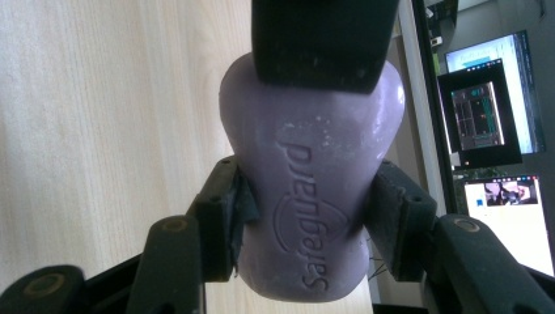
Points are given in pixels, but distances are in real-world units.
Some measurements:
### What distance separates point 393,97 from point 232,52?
roughly 9.5 in

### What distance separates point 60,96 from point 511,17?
roughly 157.6 in

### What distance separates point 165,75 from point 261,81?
roughly 6.5 in

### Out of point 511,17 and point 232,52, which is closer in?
point 232,52

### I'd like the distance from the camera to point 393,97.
roughly 2.9 in

